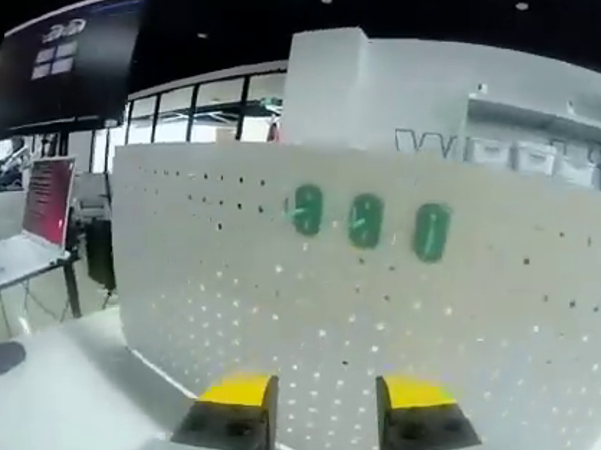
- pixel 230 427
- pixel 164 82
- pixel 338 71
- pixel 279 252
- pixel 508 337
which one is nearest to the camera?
pixel 230 427

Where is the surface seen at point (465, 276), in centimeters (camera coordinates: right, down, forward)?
(12.2, 3.8, 20.1)

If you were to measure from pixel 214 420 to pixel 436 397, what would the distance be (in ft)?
0.21

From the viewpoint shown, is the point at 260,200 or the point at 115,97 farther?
the point at 115,97

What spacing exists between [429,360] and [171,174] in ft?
1.11

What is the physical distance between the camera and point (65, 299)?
1.88 meters

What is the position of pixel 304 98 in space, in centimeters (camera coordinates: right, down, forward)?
(2.2, -120.8, 273.2)

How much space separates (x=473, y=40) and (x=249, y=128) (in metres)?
2.94

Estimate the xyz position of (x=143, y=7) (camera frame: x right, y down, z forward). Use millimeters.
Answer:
(-363, -487, 485)

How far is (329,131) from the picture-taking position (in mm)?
2658

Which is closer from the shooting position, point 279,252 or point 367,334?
point 367,334

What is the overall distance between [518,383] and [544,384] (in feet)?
0.09

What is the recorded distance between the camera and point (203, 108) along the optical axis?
430.6 centimetres

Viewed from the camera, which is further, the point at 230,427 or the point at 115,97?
the point at 115,97

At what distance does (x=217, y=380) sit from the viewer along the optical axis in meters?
0.35

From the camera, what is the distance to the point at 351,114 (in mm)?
2551

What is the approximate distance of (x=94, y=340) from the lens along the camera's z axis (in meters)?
0.48

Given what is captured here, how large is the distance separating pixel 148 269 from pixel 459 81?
9.028 feet

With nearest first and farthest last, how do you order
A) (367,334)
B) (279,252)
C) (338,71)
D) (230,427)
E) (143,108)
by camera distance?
(230,427)
(367,334)
(279,252)
(338,71)
(143,108)

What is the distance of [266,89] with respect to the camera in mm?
3754

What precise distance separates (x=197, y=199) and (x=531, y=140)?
2.62 metres

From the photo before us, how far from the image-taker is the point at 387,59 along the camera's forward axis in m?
2.48

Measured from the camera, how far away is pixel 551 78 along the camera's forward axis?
1.73 meters
